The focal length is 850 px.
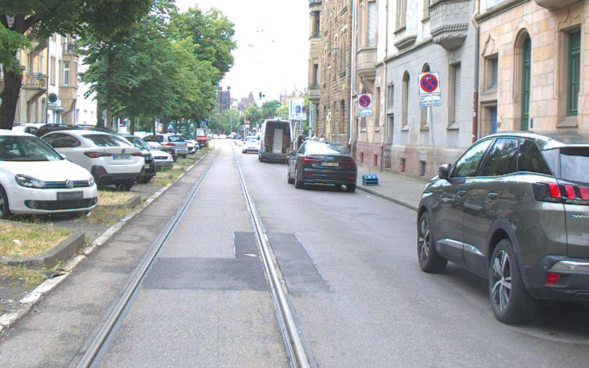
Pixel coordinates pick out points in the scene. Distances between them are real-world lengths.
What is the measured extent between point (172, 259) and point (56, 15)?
40.1 ft

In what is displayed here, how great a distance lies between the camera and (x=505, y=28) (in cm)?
2166

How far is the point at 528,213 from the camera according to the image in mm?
7083

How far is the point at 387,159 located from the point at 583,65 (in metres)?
20.5

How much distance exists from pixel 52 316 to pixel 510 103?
53.4 ft

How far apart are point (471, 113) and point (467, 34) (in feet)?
7.44

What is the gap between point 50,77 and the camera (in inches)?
2807

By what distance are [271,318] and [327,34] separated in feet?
172

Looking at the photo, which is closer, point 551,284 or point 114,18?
point 551,284

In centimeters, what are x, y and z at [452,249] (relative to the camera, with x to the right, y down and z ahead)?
(166, 65, 914)

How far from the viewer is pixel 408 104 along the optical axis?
3390 cm

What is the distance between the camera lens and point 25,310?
6.94 m

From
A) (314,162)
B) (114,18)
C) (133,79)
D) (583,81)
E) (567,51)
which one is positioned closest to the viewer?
(583,81)

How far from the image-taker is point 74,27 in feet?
68.9

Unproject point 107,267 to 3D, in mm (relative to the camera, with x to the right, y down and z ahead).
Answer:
(-2081, 883, 9471)

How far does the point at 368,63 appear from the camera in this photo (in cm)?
4038

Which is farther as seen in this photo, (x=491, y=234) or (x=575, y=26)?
(x=575, y=26)

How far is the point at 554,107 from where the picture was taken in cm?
1843

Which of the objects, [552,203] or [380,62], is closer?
[552,203]

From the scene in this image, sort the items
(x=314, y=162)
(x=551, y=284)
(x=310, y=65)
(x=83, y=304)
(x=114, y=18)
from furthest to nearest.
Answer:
(x=310, y=65)
(x=314, y=162)
(x=114, y=18)
(x=83, y=304)
(x=551, y=284)

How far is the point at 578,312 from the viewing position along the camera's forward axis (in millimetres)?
7696

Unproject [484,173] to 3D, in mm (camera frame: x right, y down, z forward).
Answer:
(1856, -105, 8433)

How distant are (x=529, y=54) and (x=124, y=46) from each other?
61.4 ft
